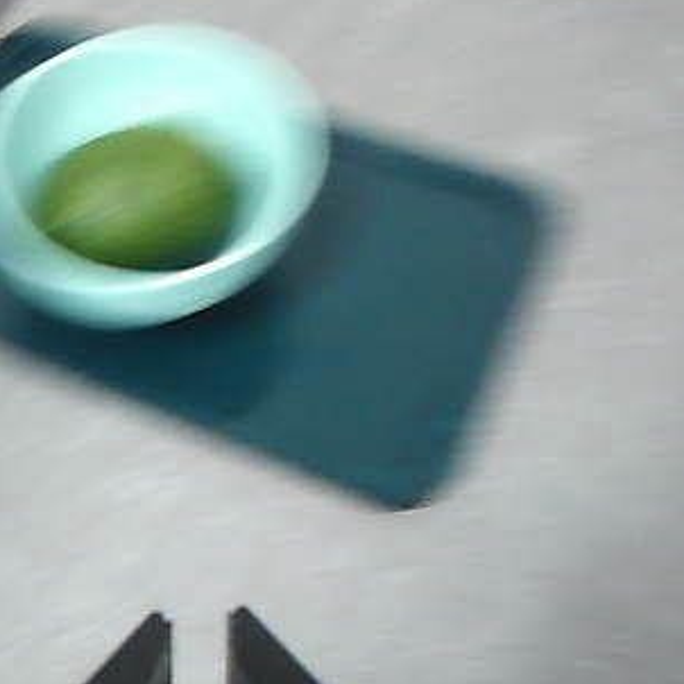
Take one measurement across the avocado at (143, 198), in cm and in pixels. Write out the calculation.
Actual size ≈ 7.6 cm
Edge pixels: (32, 198), (238, 198)
Size in pixels = 238 − 32 = 206 px
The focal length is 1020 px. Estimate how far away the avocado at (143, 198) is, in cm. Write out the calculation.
Depth = focal length × actual size / size in pixels = 1020 × 7.6 / 206 = 37.6 cm
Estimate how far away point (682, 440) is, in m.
0.377
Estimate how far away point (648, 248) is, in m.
0.423
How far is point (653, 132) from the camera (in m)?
0.456
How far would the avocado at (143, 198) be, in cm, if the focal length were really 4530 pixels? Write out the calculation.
Depth = focal length × actual size / size in pixels = 4530 × 7.6 / 206 = 167.1 cm
